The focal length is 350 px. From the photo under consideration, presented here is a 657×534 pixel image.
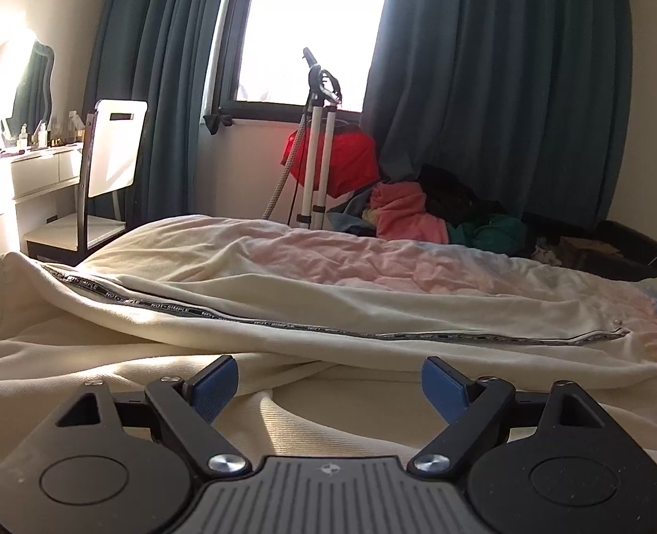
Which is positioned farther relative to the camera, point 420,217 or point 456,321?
point 420,217

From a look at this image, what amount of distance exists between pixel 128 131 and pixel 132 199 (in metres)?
0.61

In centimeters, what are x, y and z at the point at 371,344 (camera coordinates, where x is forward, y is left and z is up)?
(30.4, -3.8, -6.8)

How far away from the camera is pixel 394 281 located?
0.54m

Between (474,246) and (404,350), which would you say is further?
(474,246)

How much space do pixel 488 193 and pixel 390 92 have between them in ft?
2.32

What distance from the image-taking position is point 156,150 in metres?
1.59

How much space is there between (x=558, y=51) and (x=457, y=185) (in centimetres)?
106.4

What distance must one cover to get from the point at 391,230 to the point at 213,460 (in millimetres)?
1347

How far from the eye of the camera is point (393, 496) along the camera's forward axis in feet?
0.17

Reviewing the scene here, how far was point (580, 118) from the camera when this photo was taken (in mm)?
1432

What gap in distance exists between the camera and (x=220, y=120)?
1640 millimetres

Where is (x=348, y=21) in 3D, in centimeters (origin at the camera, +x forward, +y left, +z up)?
(145.7, -9.6, 124.5)

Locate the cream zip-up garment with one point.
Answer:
(328,321)

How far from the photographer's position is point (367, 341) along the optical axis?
12.15 inches

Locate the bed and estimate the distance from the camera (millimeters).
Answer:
(422,270), 568 millimeters

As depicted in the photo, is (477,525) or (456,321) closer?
(477,525)

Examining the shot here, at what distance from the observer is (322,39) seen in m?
1.51

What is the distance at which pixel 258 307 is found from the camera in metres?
0.39
